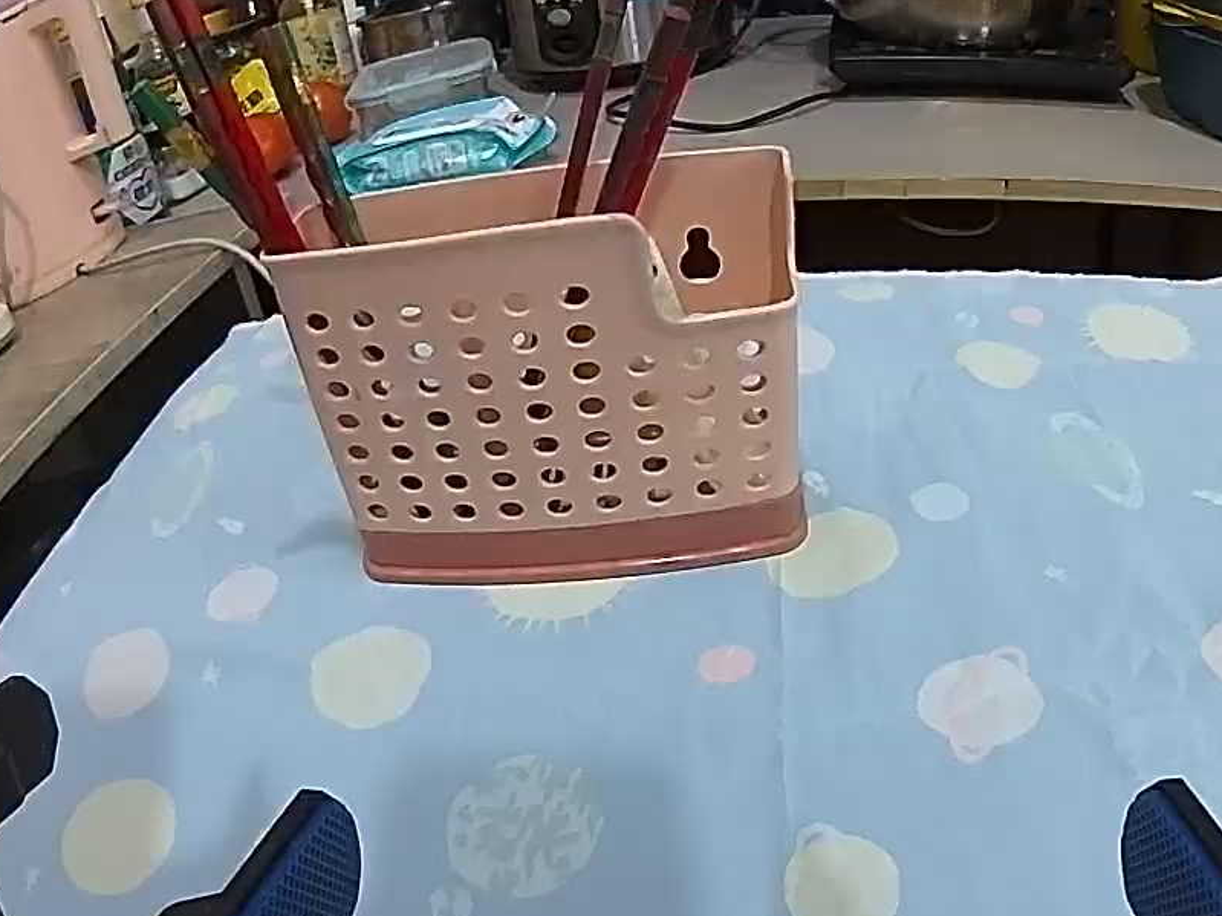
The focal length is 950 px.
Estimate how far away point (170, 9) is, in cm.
22.7
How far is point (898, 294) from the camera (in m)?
0.53
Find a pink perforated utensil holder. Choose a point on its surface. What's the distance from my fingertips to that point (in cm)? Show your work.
Where the fingertips would meet: pixel (752, 796), depth ≈ 12.9 cm
Pink perforated utensil holder: pixel (537, 395), depth ≈ 31.8 cm
Forward = object depth - fingertip depth = 31.8 - 12.9 = 18.9 cm
Right of the fingertips ≈ -7.2 cm
Down from the fingertips ≈ -8.4 cm
Distance = √(forward² + right² + down²) = √(18.9² + (-7.2)² + (-8.4)²) = 21.9 cm
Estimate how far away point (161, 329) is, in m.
0.54
